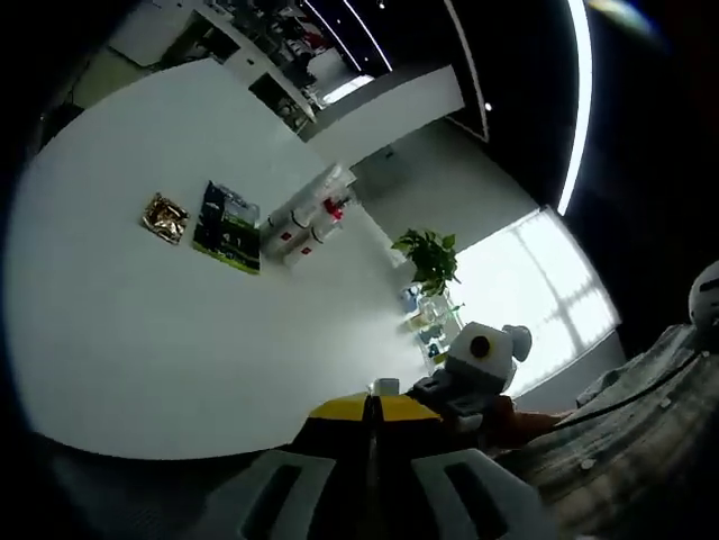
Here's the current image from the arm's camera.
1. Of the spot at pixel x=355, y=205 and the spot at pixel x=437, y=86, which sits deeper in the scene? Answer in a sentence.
It would be the spot at pixel x=437, y=86.
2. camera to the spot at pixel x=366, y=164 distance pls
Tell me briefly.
Roughly 3.5 m from the viewpoint.
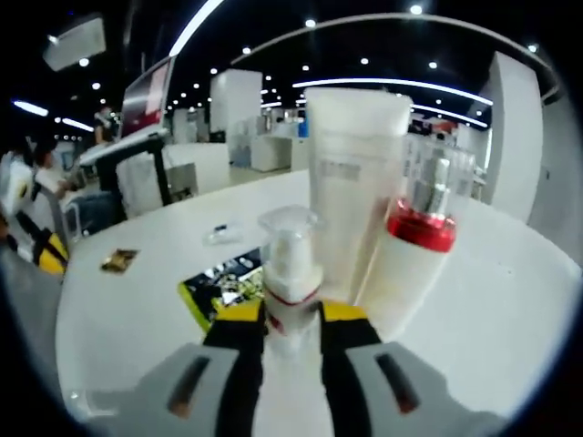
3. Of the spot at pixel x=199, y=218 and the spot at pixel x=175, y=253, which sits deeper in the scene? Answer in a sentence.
It would be the spot at pixel x=199, y=218.
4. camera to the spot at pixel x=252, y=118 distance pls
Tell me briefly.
Roughly 3.6 m from the viewpoint.
